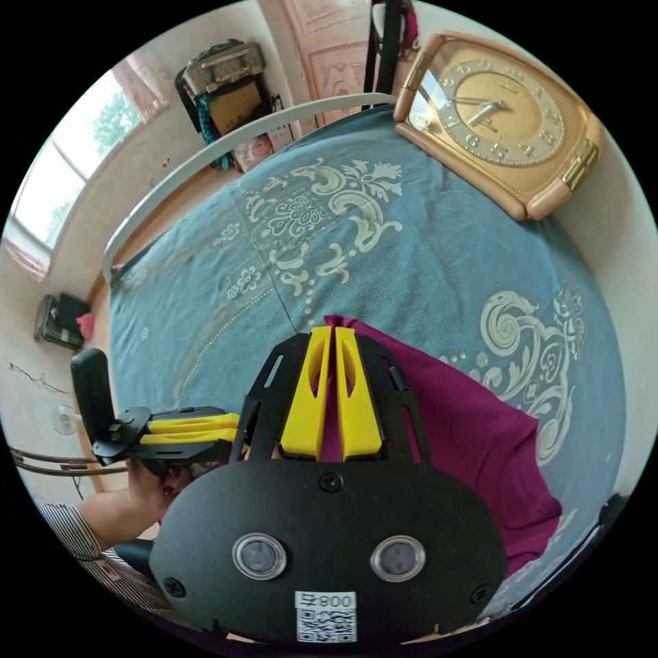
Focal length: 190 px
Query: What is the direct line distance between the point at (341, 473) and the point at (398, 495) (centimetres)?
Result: roughly 1.8 centimetres
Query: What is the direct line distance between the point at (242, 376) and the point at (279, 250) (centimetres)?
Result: roughly 17.8 centimetres
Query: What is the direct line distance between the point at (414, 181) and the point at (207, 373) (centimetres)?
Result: roughly 44.3 centimetres
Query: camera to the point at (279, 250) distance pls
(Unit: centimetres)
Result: roughly 25.3 centimetres
